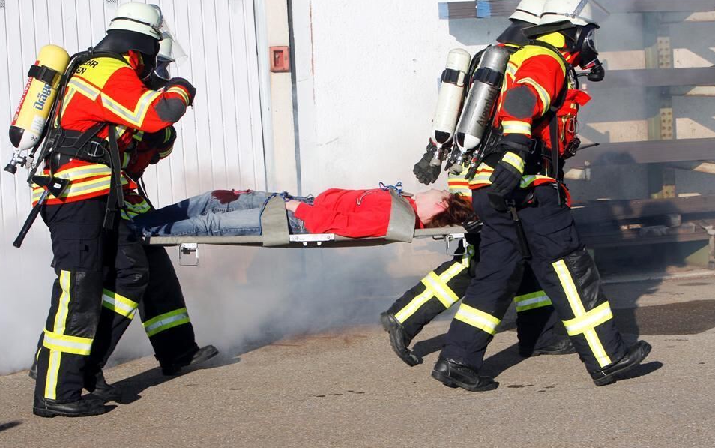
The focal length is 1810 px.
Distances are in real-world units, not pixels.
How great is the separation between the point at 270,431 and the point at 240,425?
228mm

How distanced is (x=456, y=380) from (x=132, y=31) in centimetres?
230

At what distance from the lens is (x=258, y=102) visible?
14369 millimetres

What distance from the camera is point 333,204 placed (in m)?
9.58

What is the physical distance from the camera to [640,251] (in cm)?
1474

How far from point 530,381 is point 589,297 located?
2.24ft

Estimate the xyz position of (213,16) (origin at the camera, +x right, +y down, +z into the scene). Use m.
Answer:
(-1.12, -1.62, 14.20)

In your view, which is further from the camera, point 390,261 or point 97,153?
point 390,261

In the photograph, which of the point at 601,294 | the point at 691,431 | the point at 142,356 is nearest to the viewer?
the point at 691,431

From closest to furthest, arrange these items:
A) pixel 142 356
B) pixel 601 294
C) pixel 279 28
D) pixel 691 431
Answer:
pixel 691 431 → pixel 601 294 → pixel 142 356 → pixel 279 28

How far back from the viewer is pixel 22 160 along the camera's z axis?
337 inches

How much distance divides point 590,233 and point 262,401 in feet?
18.7

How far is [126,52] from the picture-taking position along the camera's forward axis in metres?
8.78

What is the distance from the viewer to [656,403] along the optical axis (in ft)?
25.7

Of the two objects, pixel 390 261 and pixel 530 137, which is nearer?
pixel 530 137

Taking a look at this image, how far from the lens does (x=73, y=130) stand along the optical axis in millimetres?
8537

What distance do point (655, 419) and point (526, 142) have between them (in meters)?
1.38

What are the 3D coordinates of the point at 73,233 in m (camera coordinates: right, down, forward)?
(-1.32, 0.05, 8.44)

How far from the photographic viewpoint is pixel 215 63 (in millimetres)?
14245

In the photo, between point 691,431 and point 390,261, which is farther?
point 390,261

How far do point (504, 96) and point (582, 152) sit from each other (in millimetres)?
5883

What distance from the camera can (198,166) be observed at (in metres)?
14.4

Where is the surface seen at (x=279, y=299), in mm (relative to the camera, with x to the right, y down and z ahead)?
(-548, 530, 12816)
